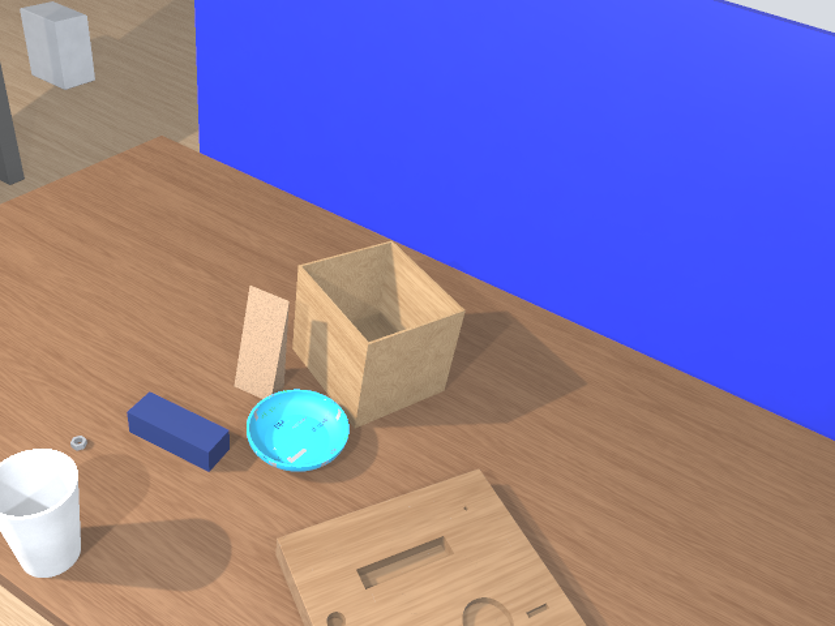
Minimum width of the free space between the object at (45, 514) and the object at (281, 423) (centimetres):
16.7cm
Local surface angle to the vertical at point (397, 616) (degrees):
90 deg
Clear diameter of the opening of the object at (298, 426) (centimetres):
10.1cm
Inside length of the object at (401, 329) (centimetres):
13.9cm
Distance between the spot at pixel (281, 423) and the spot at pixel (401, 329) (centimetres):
20.4cm
